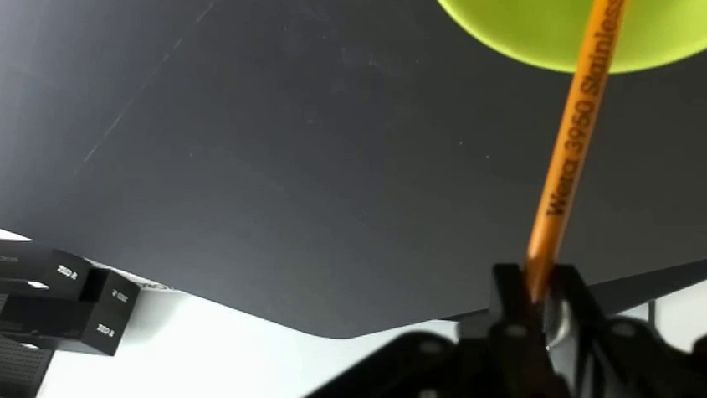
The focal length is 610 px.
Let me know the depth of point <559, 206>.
0.152 m
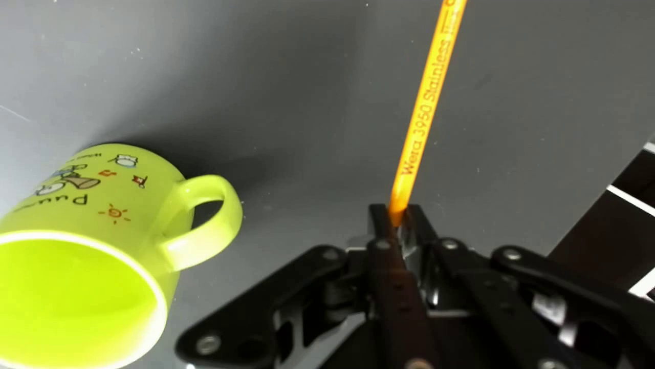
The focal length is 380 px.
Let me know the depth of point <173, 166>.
0.236 m
